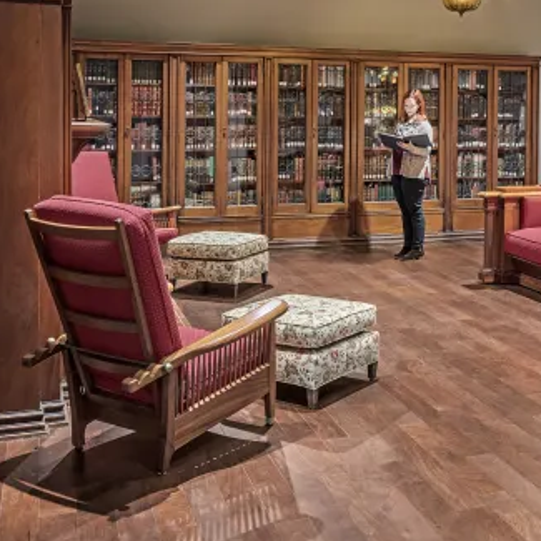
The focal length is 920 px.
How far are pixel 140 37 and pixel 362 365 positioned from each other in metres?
5.75

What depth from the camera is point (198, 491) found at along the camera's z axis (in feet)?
12.4

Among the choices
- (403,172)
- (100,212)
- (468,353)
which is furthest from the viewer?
(403,172)

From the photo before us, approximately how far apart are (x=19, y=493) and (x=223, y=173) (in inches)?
233

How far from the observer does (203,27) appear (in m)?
9.70

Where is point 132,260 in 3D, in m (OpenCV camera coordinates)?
(-0.49, -0.05, 3.43)

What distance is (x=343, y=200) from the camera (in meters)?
9.79

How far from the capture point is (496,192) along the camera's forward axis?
764 cm

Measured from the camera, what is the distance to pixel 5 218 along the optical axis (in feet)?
13.7

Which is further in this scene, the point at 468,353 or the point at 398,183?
the point at 398,183

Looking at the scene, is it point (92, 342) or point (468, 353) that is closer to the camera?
point (92, 342)

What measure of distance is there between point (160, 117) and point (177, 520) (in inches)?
244

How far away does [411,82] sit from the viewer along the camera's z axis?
9787mm

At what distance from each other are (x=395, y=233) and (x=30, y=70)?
6318 millimetres

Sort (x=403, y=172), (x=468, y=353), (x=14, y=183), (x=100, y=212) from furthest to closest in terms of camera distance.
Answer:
(x=403, y=172) → (x=468, y=353) → (x=14, y=183) → (x=100, y=212)

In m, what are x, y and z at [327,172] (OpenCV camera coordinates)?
(0.61, -1.05, 9.75)

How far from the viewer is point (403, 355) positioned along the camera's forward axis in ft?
18.4

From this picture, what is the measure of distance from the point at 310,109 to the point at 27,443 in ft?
19.5

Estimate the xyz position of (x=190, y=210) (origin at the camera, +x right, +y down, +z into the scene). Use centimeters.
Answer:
(-79, -62, 939)

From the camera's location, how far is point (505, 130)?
33.5ft

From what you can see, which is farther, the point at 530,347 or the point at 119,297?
the point at 530,347

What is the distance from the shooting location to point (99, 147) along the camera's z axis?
889cm

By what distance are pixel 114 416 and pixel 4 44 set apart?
166 cm
